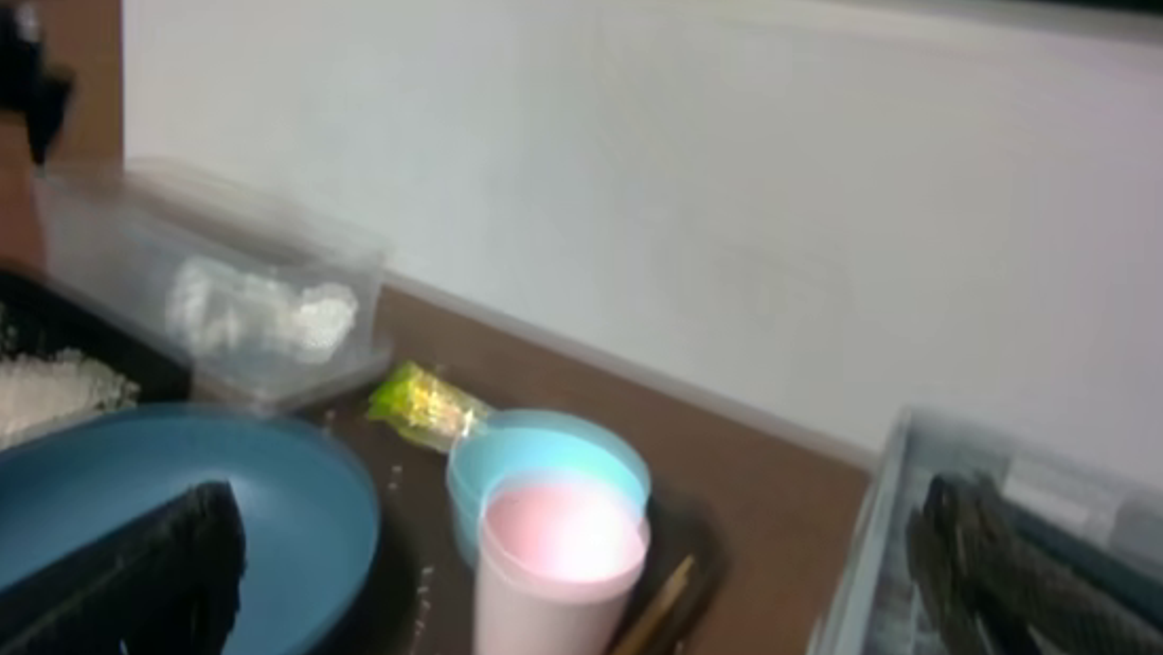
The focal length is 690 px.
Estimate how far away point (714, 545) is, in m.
0.43
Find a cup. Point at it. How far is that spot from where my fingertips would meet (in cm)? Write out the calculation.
Where the fingertips would meet: at (564, 537), depth ≈ 9.5 cm
Cup: at (564, 528), depth ≈ 33.4 cm
Forward = object depth - fingertip depth = 33.4 - 9.5 = 23.9 cm
Right of the fingertips ≈ 0.0 cm
Down from the fingertips ≈ 8.4 cm
Straight-line distance = √(forward² + right² + down²) = √(23.9² + 0.0² + 8.4²) = 25.3 cm
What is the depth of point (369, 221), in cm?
81.0
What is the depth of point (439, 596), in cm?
35.7
